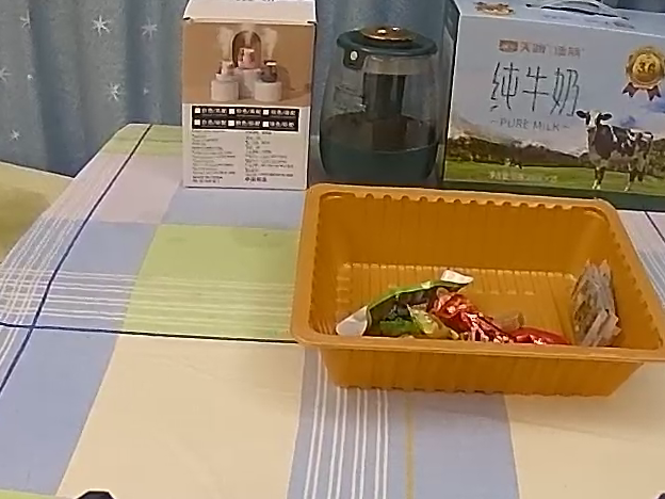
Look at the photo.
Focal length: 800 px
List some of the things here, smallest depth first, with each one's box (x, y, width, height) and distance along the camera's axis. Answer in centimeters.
1. green snack packet: [335, 270, 137, 67], 60.8 cm
2. red snack packet: [428, 291, 81, 50], 62.9 cm

